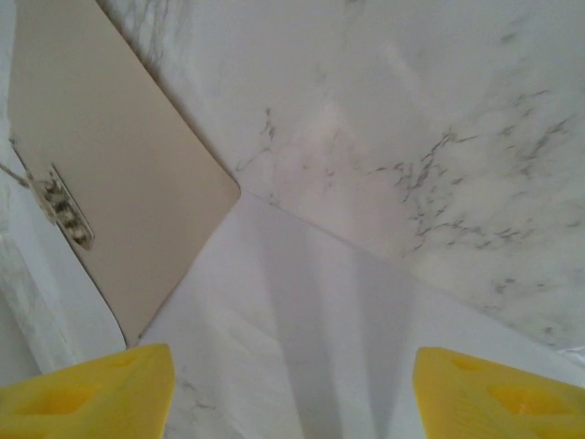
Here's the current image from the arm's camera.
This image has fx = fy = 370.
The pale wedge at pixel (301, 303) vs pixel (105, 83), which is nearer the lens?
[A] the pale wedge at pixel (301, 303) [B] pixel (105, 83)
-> A
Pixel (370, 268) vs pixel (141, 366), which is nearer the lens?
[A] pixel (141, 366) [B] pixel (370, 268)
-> A
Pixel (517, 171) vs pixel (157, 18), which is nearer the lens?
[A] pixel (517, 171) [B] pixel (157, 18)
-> A
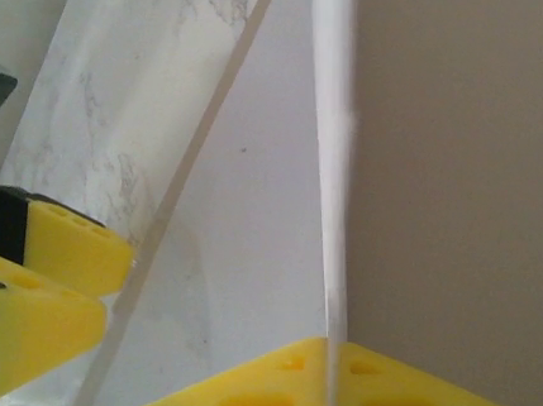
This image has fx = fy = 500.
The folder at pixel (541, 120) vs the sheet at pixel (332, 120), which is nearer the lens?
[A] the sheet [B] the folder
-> B
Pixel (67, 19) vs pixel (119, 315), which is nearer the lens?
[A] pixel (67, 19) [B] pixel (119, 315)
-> B
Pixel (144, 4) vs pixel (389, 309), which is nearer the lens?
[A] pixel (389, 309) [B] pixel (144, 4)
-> A
